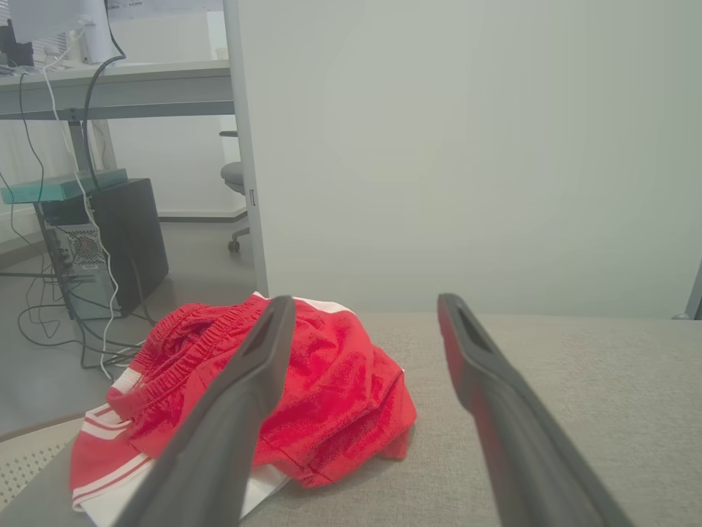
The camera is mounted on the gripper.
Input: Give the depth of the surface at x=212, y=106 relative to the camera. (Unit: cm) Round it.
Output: 86
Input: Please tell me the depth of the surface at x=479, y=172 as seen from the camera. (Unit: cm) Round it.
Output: 70
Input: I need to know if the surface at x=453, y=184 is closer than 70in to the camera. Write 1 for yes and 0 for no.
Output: 1
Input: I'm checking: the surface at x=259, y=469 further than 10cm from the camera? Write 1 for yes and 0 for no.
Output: 1
